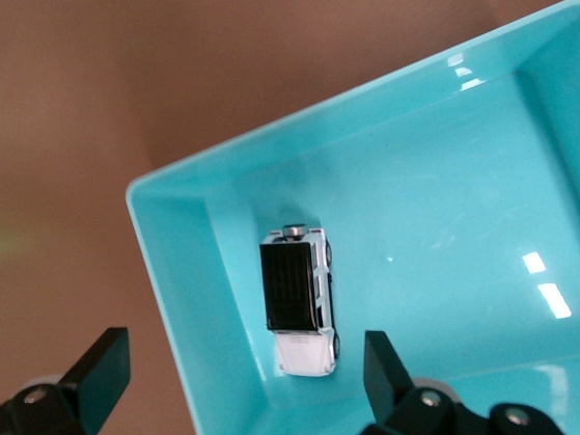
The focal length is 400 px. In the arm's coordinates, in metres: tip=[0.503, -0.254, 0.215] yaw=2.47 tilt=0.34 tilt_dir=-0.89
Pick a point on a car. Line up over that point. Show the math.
Car: at (296, 252)
Spot straight below the gripper: (338, 248)
Offset right in the picture ~ -0.025 m
Offset up in the picture ~ 0.004 m
Picture right, in the arm's axes = (cos(yaw), sin(yaw)) = (cos(2.47), sin(2.47)) = (-0.783, 0.622)
Picture up, in the arm's axes = (-sin(yaw), cos(yaw)) = (-0.622, -0.783)
Move = offset right * picture right + offset up * picture up = -0.025 * (-0.783, 0.622) + 0.004 * (-0.622, -0.783) = (0.017, -0.019) m
New position = tip + move = (0.503, -0.254) + (0.017, -0.019) = (0.520, -0.273) m
Length of the move = sqrt(0.017**2 + (-0.019)**2) = 0.025 m
Lined up before moving (within 0.02 m)? 0.025 >= 0.02, so no
